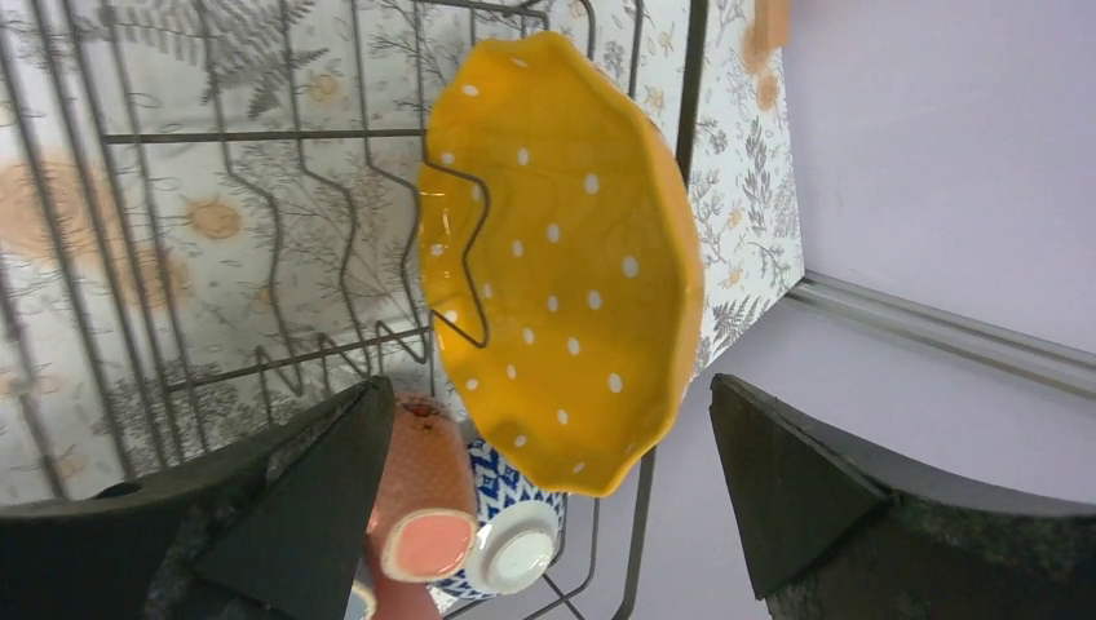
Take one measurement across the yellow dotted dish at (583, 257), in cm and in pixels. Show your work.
True size: about 17.8 cm
Edges: (522, 40), (600, 495)
Apparent size = sqrt((600 - 522)^2 + (495 - 40)^2) = 462 px
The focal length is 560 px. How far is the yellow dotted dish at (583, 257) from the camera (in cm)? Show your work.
Depth = focal length * true size / apparent size = 560 * 17.8 / 462 = 21.6 cm
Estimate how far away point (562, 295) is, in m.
0.241
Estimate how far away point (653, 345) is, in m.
0.195
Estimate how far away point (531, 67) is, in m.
0.214
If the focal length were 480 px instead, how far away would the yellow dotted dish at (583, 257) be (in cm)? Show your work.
Depth = focal length * true size / apparent size = 480 * 17.8 / 462 = 18.5 cm
